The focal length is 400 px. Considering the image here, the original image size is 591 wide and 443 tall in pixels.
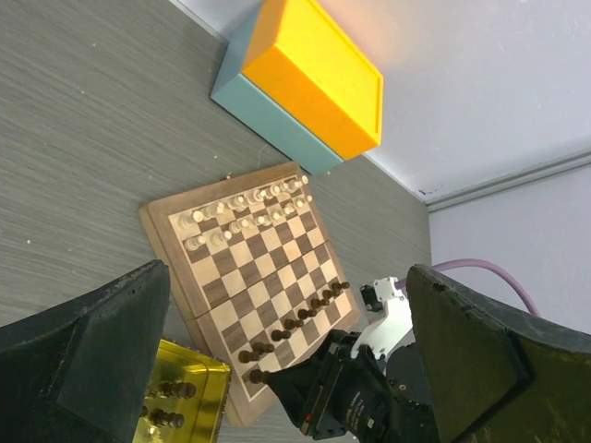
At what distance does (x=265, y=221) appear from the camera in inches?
22.27

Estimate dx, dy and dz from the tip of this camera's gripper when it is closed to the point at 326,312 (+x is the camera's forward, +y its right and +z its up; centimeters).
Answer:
(46.5, 5.1, -12.1)

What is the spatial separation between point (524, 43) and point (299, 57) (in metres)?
0.390

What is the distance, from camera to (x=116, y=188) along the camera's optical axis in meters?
0.453

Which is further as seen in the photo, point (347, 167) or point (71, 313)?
point (347, 167)

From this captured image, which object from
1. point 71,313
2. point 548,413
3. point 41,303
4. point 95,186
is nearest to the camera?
point 548,413

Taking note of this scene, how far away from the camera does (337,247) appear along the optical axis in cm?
72.0

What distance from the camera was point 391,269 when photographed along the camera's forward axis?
833mm

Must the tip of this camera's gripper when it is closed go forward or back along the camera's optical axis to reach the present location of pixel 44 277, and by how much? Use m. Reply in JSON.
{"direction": "forward", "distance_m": 0.229}

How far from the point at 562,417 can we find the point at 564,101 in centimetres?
85.6

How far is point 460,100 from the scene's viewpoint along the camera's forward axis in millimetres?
757

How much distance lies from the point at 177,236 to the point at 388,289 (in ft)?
0.809

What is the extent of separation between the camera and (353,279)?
0.730m

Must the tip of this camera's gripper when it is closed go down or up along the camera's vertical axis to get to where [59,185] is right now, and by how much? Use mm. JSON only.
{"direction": "up", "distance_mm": 56}

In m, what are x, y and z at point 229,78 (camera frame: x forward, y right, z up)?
(0.566, -0.094, 0.202)

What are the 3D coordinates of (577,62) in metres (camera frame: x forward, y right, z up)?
(0.665, 0.473, 0.267)

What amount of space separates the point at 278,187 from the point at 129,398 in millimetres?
496

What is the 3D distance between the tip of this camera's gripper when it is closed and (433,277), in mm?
53

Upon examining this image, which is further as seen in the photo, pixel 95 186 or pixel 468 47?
pixel 468 47

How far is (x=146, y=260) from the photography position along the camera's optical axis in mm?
456

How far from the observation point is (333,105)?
56.8 centimetres

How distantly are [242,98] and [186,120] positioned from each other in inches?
3.45

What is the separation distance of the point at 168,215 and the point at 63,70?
0.655ft

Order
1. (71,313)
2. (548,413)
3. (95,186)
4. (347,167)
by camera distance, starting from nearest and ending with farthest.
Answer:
(548,413) < (71,313) < (95,186) < (347,167)

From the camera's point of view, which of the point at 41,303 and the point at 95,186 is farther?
the point at 95,186

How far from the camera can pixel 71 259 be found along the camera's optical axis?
39.9 cm

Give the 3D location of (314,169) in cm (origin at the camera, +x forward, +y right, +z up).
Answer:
(69.7, 3.3, 9.1)
